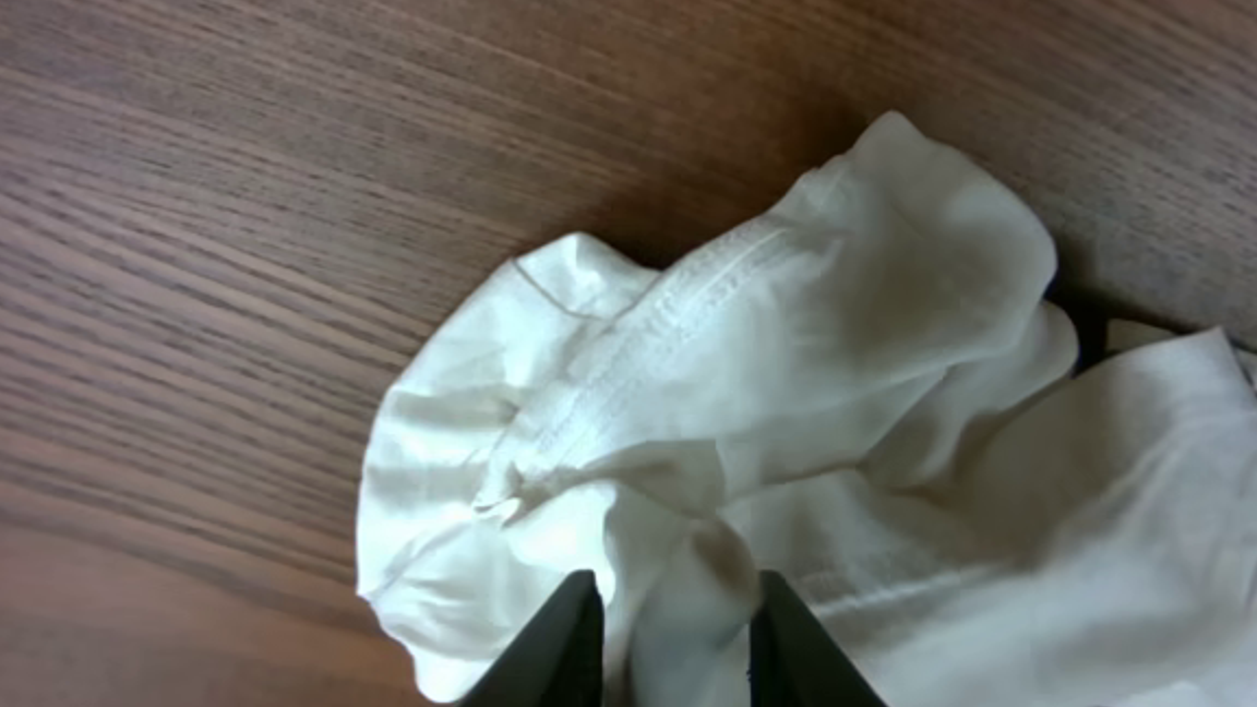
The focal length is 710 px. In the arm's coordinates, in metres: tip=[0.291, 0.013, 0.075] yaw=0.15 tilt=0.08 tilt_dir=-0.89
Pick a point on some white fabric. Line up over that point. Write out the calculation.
White fabric: pixel (828, 363)
Spot straight below the gripper: (667, 405)
Gap right in the picture ~ 0.030 m
Gap up in the picture ~ 0.010 m
Picture right, in the arm's axes = (cos(yaw), sin(yaw)) = (cos(0.15), sin(0.15)) = (0.989, 0.149)
Picture up, in the arm's axes = (-sin(yaw), cos(yaw)) = (-0.149, 0.989)
Move = gap right * picture right + gap up * picture up = 0.030 * (0.989, 0.149) + 0.010 * (-0.149, 0.989) = (0.028, 0.014) m
Target = tip + move = (0.291, 0.013) + (0.028, 0.014) = (0.319, 0.027) m
Distance to move = sqrt(0.028**2 + 0.014**2) = 0.031 m
Lined up before moving (within 0.02 m)? 0.031 >= 0.02, so no
